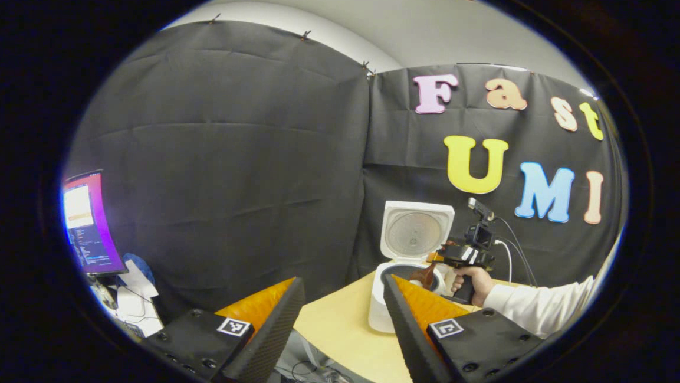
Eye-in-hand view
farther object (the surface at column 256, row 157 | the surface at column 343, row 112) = The surface at column 343, row 112.
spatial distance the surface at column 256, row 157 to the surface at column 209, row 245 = 48.3 cm.
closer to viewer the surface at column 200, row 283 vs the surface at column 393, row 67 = The surface at column 200, row 283.
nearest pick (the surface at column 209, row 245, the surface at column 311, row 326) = The surface at column 311, row 326.
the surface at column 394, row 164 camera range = 116.1 cm.
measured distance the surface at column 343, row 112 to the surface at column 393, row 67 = 239.9 cm.
